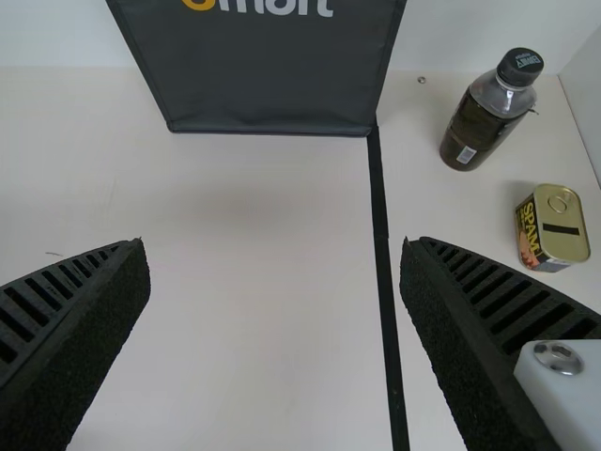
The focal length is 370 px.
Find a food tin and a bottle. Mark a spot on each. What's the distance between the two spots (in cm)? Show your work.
Food tin: pixel (554, 230), depth ≈ 43.0 cm
Bottle: pixel (484, 116), depth ≈ 42.7 cm
Difference in the image plane ≈ 15.7 cm
Depth difference = 43.0 - 42.7 = 0.3 cm
Straight-line distance = √(difference in the image plane² + depth difference²) = √(15.7² + 0.3²) = 15.7 cm
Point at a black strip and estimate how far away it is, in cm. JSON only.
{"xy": [380, 221], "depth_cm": 48.3}
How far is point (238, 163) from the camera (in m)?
0.519
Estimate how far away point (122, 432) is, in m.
0.375
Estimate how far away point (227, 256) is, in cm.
45.9
